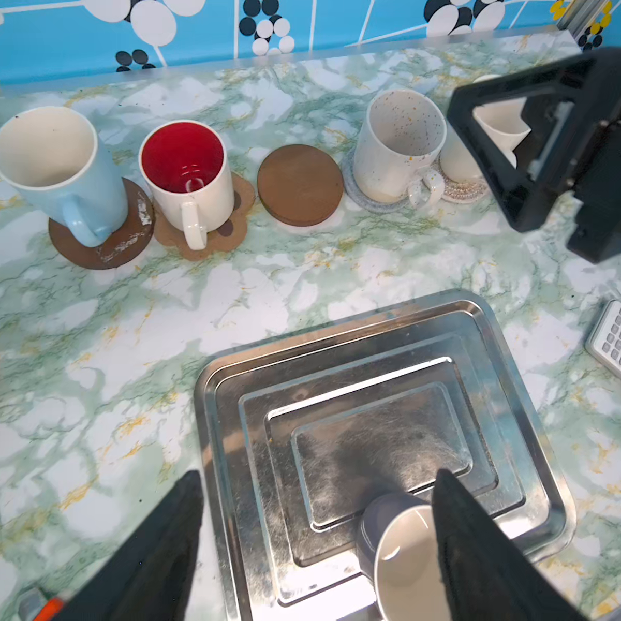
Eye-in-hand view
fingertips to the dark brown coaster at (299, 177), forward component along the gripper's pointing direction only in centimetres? 39.9
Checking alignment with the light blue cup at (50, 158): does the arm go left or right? left
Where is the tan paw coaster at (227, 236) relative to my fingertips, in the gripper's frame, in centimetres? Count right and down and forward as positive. -10.0, 4.5, 33.9
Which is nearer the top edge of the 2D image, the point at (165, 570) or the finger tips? the finger tips
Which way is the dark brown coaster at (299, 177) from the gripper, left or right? left
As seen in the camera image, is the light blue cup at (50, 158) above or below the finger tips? above
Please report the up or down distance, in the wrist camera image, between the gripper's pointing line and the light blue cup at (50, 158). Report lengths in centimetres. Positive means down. -4.3
